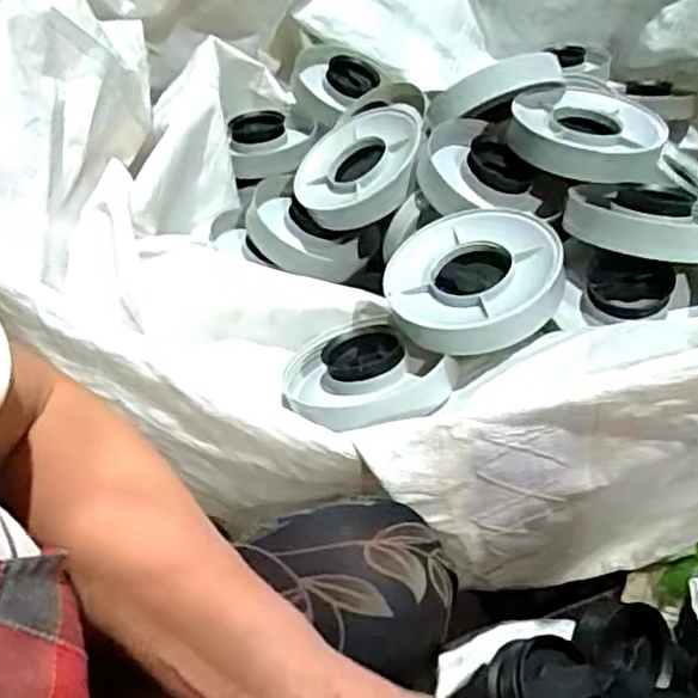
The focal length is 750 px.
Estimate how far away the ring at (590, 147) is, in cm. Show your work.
Edge pixels: (509, 121), (662, 149)
Real span ~ 16.0 cm
Apparent span = sqrt((662 - 509)**2 + (149 - 121)**2) = 156 px
Distance from the camera = focal length * real span / apparent span = 750 * 16.0 / 156 = 76.9 cm
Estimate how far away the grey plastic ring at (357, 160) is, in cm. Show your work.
Edge pixels: (296, 170), (414, 169)
Real span ~ 13.2 cm
Apparent span = sqrt((414 - 296)**2 + (170 - 169)**2) = 118 px
Distance from the camera = focal length * real span / apparent span = 750 * 13.2 / 118 = 83.9 cm
